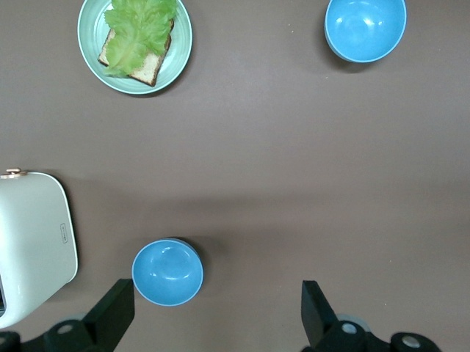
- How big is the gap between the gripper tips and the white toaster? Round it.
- I'd put it at 0.44 m.
